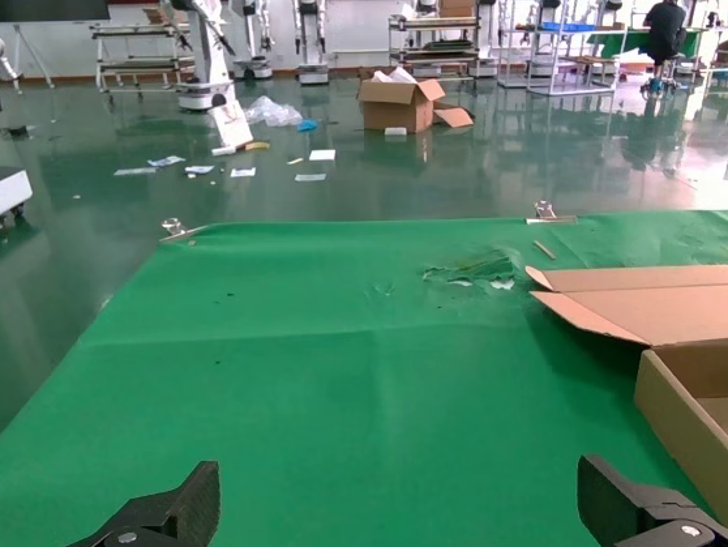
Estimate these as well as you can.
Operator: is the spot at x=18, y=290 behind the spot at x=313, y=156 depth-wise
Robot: no
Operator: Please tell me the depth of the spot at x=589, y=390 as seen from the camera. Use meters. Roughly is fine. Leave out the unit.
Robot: 0.4
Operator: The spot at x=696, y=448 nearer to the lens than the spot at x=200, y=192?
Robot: yes
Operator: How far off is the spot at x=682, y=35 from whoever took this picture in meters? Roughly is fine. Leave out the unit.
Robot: 4.6
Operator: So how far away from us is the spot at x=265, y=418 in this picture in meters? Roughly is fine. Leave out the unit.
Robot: 0.4
